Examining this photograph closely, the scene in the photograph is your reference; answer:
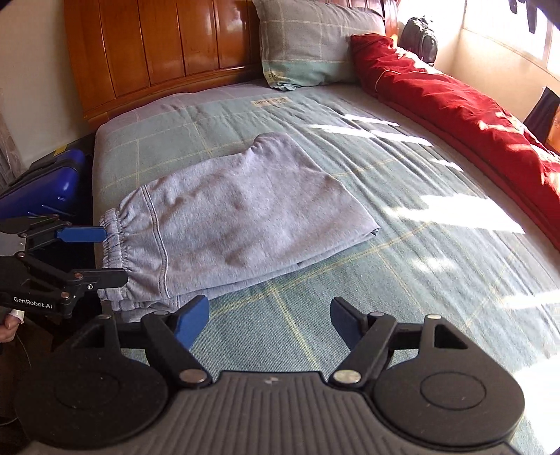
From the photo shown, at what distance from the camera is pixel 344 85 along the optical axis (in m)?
0.857

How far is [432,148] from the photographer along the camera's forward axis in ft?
1.793

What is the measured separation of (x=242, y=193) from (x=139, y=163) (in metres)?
0.272

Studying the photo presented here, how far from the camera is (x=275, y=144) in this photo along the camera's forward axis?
446mm

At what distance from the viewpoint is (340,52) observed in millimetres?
772

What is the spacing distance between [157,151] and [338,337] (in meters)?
0.488

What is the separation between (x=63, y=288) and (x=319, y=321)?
0.246 m

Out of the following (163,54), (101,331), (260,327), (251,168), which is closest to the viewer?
(101,331)

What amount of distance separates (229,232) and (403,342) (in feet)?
0.809

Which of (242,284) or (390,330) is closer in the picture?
(390,330)

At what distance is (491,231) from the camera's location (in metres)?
0.368

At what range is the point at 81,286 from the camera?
158mm

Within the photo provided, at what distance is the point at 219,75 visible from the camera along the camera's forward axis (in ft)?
2.568

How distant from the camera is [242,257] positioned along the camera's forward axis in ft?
0.921

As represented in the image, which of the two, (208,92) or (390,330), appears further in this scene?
(208,92)

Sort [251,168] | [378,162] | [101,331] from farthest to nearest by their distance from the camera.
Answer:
1. [378,162]
2. [251,168]
3. [101,331]

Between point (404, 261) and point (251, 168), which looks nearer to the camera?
point (404, 261)

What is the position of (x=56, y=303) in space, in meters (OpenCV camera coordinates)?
(-0.154, 0.044, 0.136)

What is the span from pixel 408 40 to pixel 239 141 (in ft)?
4.736

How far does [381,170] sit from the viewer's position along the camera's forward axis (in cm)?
46.0

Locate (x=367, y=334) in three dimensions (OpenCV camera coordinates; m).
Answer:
(0.031, 0.029, 0.076)

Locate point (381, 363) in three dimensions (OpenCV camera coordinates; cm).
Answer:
(3.1, 3.4, 6.4)

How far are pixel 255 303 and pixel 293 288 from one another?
0.047 metres
